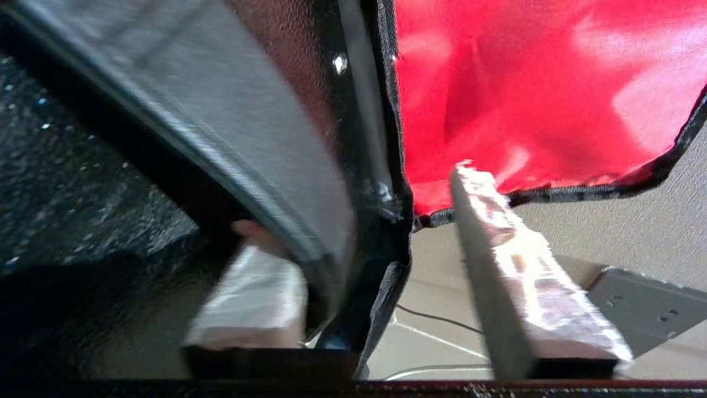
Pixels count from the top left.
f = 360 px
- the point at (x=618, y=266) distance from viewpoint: 34.8 cm
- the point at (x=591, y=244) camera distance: 34.0 cm
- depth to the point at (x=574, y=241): 34.5 cm
